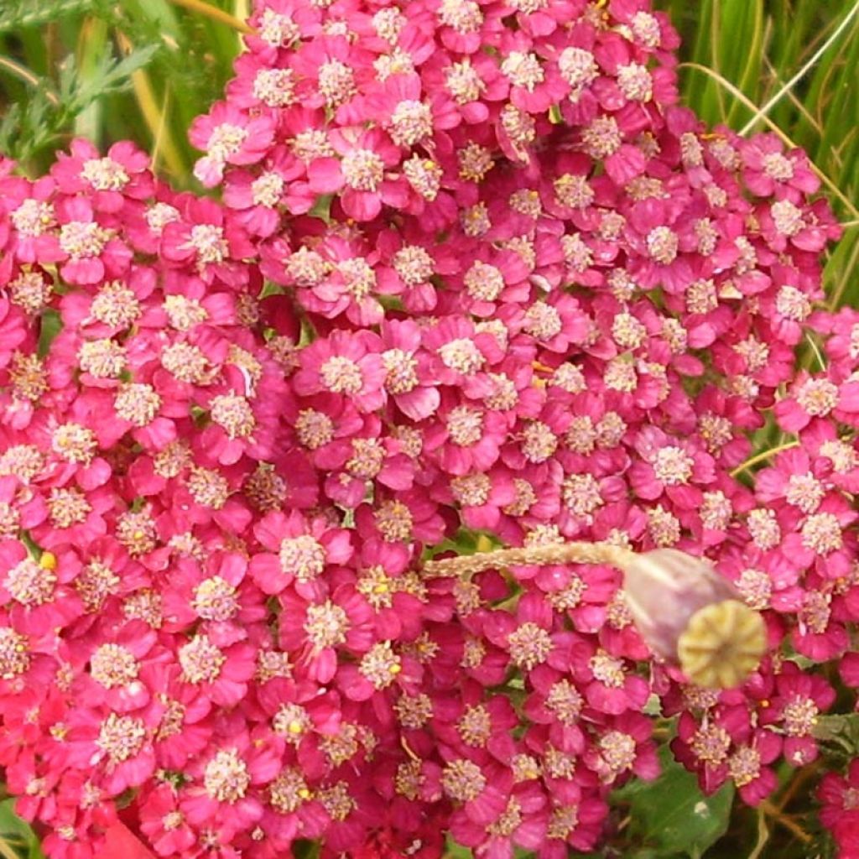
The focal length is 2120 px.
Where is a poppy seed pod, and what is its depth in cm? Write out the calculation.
Pixel: (694, 617)
Opposite edges: (632, 558), (751, 671)
Apparent size = sqrt((751 - 632)^2 + (671 - 558)^2) = 164 px
True size ≈ 1.1 cm
Depth = focal length * true size / apparent size = 2120 * 1.1 / 164 = 14.2 cm
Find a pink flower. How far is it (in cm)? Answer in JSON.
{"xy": [104, 174], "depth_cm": 18.8}
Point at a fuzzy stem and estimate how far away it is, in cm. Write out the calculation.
Pixel: (532, 558)
Opposite edges: (424, 566), (632, 550)
Apparent size = sqrt((632 - 424)^2 + (566 - 550)^2) = 209 px
True size ≈ 1.7 cm
Depth = focal length * true size / apparent size = 2120 * 1.7 / 209 = 17.2 cm
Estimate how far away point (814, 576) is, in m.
0.201
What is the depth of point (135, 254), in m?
0.189
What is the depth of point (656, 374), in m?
0.203
